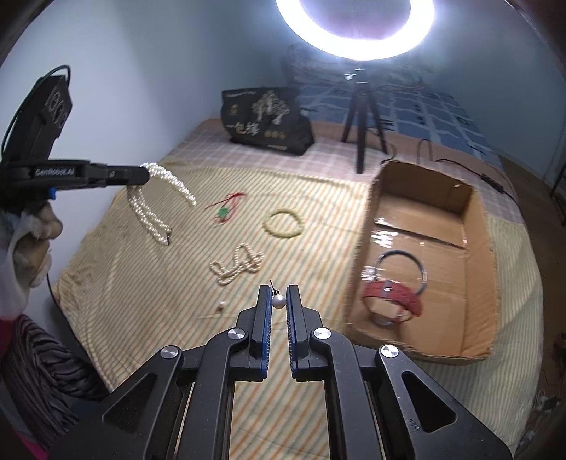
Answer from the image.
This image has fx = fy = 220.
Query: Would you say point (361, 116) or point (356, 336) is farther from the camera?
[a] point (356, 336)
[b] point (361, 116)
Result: [b] point (361, 116)
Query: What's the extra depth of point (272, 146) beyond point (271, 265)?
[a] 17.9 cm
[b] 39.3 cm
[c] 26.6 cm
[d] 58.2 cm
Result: [a] 17.9 cm
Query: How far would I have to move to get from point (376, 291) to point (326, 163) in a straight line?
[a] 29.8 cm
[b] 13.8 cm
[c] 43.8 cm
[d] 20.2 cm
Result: [a] 29.8 cm
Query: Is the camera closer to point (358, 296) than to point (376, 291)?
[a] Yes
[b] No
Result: [b] No
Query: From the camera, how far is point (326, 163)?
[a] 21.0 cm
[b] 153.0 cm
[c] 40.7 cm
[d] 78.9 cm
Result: [c] 40.7 cm
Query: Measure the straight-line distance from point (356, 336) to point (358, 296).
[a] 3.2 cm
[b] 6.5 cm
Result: [b] 6.5 cm
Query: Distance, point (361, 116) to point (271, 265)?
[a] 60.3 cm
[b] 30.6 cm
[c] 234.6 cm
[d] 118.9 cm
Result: [b] 30.6 cm
